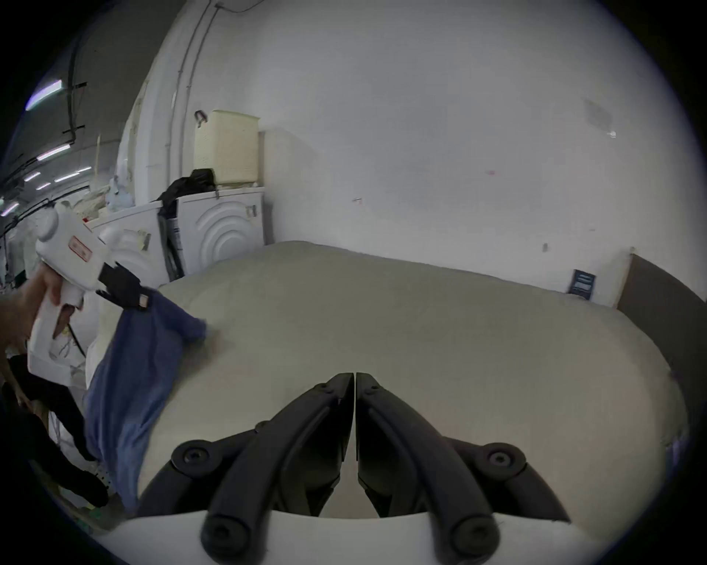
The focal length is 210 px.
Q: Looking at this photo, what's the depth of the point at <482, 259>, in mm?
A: 863 mm
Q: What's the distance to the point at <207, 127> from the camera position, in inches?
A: 30 in
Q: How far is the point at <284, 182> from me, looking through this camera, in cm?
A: 116 cm
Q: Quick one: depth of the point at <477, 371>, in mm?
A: 334 mm
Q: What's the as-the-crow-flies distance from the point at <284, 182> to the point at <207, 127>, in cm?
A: 61 cm
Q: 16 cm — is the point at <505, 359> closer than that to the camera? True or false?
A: False
